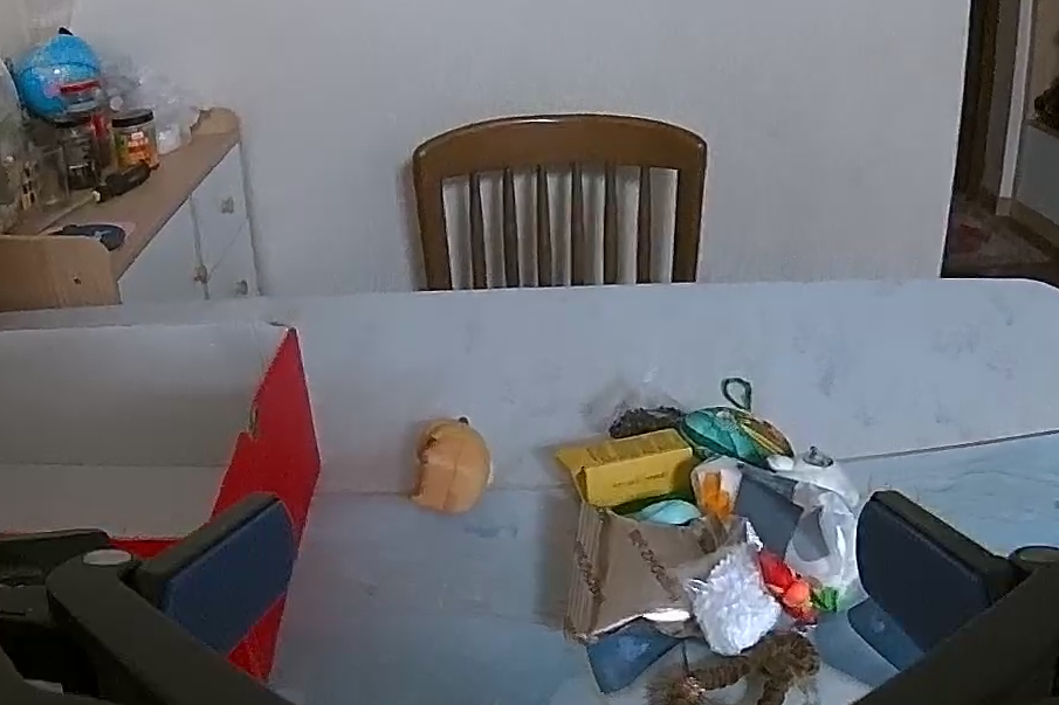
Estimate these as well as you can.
- Depth reading at the orange toy @ [452, 454]?
[A] 1645 millimeters
[B] 921 millimeters
[C] 289 millimeters
[D] 516 millimeters
- D
- Do you know how wide the orange toy @ [452, 454] is?
[A] 84 millimeters
[B] 45 millimeters
[C] 155 millimeters
- B
- Depth to the yellow block @ [653, 464], please.
[A] 529 millimeters
[B] 256 millimeters
[C] 368 millimeters
- A
